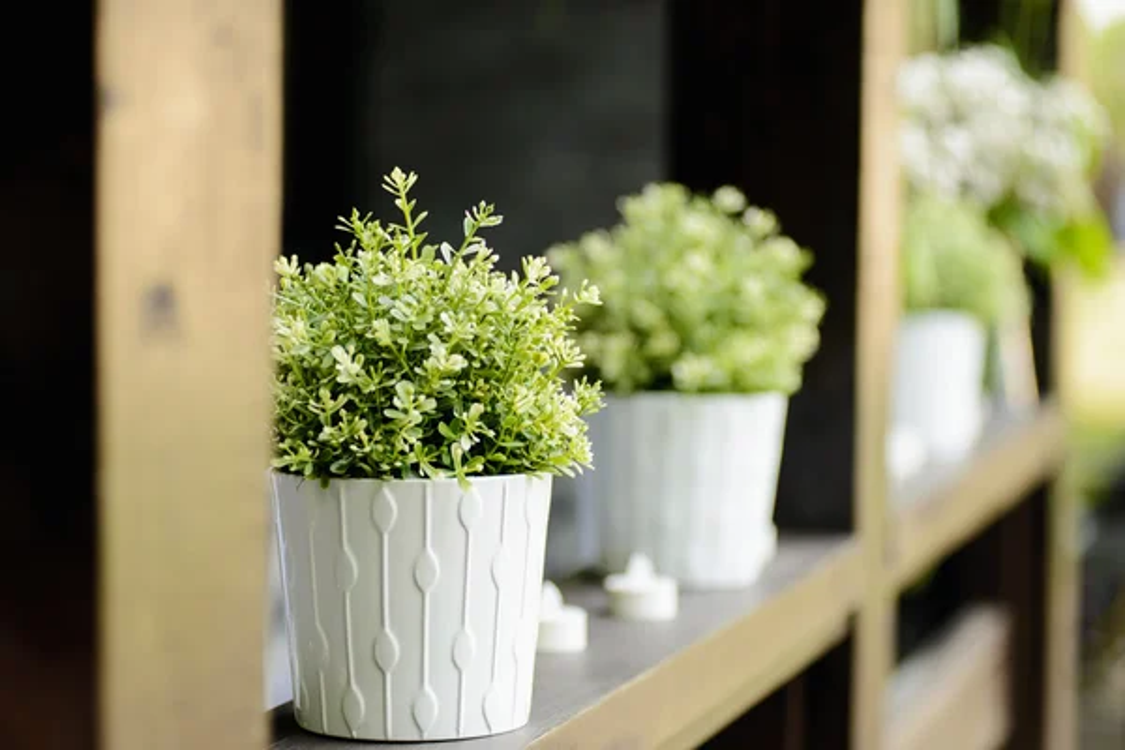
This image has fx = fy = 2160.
how long is the thing, the potted plant seen at <419, 473>
a. 493 mm b. 344 mm c. 240 mm d. 707 mm
c
How wide do my fingers need to spread to hold the textured white planter seen at <413, 604>?
a. 230 mm b. 57 mm c. 29 mm d. 115 mm
d
Width of the small white object on shelf seen at <642, 593> please.
a. 34 mm b. 101 mm c. 59 mm
a
How much distance separates the camera from the potted plant seen at <419, 473>?
a. 6240 mm b. 1729 mm c. 910 mm d. 3284 mm
c
I'd like to know the width of the potted plant seen at <419, 473>.
a. 231 mm b. 132 mm c. 404 mm
b
Which one is deeper in the image, the small white object on shelf seen at <642, 593> or the textured white planter seen at <413, 604>?
a. the small white object on shelf b. the textured white planter
a
